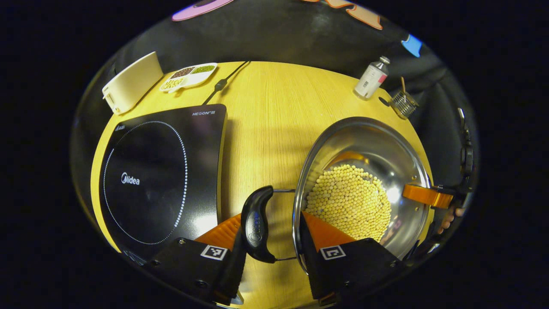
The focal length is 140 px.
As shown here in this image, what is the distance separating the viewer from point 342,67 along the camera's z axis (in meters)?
0.343

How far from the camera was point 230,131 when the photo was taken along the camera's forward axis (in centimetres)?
20.7

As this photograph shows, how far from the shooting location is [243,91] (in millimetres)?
251

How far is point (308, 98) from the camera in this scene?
0.870 ft

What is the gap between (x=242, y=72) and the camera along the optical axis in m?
0.289

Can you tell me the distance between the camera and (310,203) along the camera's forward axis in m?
0.170

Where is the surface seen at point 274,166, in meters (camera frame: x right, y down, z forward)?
(0.000, 0.015, 0.190)

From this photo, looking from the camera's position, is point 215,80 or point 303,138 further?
point 215,80

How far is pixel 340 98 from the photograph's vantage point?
28.6 cm

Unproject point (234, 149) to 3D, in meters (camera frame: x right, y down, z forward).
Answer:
(-0.059, -0.012, 0.193)

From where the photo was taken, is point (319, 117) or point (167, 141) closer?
point (167, 141)

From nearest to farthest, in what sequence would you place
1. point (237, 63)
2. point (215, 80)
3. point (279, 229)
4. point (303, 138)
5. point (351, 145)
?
point (279, 229)
point (351, 145)
point (303, 138)
point (215, 80)
point (237, 63)

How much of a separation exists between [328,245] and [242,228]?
6.9 cm

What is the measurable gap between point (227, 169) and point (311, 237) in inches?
5.55

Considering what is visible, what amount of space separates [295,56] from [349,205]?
47.0 cm

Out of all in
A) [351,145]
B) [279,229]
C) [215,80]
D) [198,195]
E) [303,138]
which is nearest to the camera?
[198,195]

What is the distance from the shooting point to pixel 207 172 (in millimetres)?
130

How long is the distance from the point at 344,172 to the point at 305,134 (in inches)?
3.72

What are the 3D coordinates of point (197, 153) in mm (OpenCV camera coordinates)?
(-86, -3, 136)

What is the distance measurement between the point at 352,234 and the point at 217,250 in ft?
0.607

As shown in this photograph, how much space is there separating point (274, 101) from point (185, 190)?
22.7 cm

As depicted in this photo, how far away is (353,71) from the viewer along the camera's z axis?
35.2cm

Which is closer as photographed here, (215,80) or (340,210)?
(340,210)
